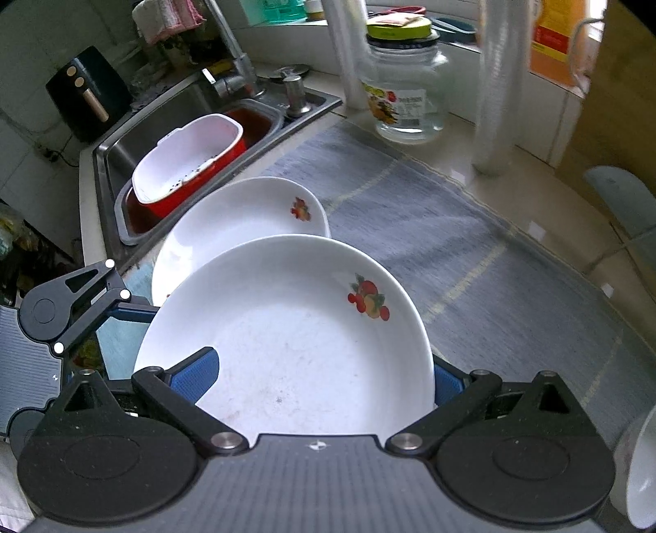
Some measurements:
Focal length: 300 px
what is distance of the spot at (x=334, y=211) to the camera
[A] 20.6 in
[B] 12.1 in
[B]

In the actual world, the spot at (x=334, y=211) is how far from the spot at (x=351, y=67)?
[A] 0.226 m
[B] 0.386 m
[A]

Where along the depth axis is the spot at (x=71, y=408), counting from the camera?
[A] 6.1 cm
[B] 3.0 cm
[A]

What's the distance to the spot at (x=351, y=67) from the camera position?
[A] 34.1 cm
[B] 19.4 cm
[A]

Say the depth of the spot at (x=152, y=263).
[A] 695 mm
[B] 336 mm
[B]

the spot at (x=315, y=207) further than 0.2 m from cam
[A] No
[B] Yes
[B]

